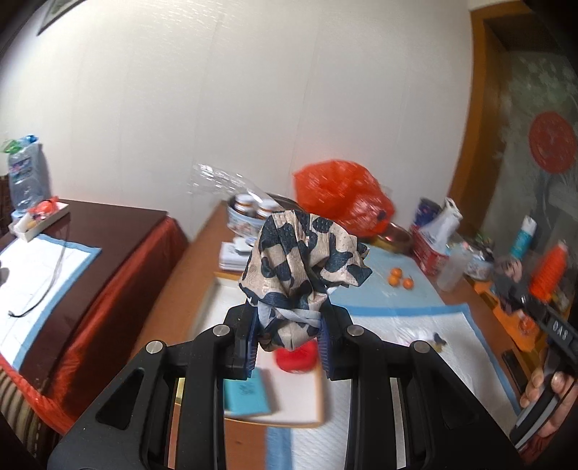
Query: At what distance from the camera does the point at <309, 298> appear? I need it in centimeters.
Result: 8.9
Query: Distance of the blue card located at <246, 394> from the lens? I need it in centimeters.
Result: 23.5
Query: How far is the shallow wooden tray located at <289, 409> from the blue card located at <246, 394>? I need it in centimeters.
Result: 7.0
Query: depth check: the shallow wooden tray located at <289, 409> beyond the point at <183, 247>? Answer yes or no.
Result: No
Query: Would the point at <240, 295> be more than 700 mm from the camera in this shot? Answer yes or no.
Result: No
